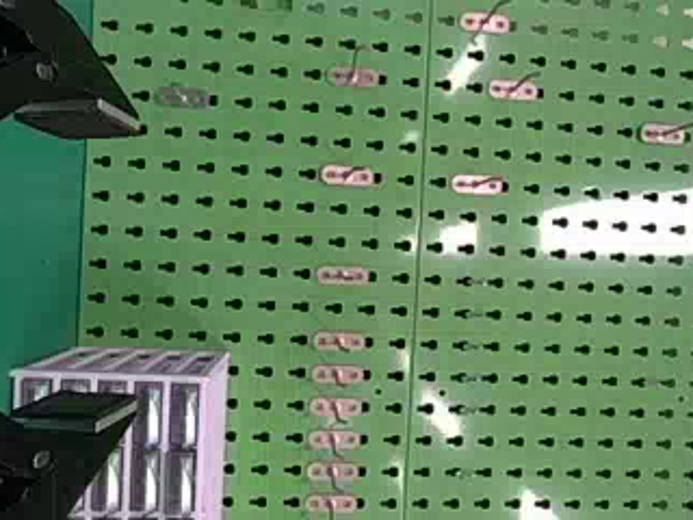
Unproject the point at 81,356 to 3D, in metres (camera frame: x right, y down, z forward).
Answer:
(-0.352, 0.128, 0.613)

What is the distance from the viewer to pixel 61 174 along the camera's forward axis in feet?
2.001

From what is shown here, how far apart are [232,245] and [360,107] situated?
0.280 m

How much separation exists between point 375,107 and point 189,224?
32.6cm

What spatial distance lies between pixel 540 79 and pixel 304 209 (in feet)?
1.368

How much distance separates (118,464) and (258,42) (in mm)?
592

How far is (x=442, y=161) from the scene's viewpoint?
711 mm

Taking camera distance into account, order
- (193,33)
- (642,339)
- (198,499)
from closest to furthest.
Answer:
1. (198,499)
2. (193,33)
3. (642,339)

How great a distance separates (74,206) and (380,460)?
57.7 cm

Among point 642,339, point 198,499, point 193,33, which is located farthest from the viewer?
point 642,339

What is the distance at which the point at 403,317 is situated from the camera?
706 millimetres

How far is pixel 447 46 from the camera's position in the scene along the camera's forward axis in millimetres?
710

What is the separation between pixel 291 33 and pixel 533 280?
52.4 centimetres

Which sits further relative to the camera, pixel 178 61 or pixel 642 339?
pixel 642 339

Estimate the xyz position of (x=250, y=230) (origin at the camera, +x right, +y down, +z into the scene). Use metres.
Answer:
(-0.142, -0.043, 0.688)

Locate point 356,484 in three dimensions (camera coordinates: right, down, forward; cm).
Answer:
(1.5, 34.1, 70.5)

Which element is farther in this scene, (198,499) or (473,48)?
(473,48)

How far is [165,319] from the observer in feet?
2.229

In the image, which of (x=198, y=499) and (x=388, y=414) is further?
(x=388, y=414)

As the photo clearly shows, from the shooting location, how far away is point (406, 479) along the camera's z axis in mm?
712

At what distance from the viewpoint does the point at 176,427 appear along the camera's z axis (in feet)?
1.752

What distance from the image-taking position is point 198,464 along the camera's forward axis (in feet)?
1.735

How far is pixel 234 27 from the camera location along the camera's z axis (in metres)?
0.686
